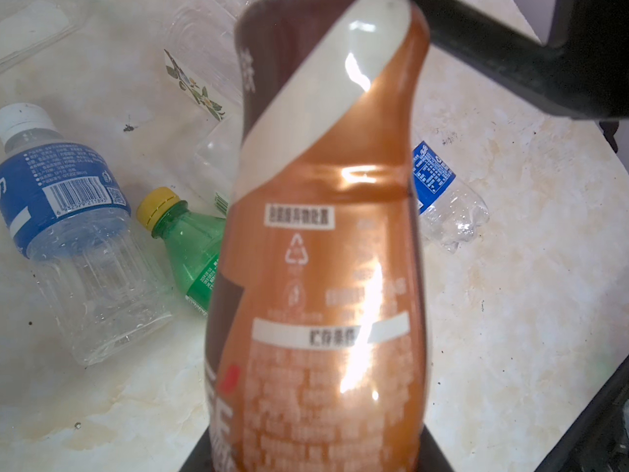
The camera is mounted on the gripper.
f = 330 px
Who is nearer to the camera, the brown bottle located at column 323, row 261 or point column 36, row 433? It's the brown bottle located at column 323, row 261.
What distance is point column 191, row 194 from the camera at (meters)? Approximately 0.274 m.
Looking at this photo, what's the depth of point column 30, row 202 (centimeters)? About 18.2 cm from the camera.
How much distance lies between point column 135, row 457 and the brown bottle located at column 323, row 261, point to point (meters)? Somewhere around 0.241 m.
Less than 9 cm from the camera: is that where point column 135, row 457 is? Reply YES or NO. NO
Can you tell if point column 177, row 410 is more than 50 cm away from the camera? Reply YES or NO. NO
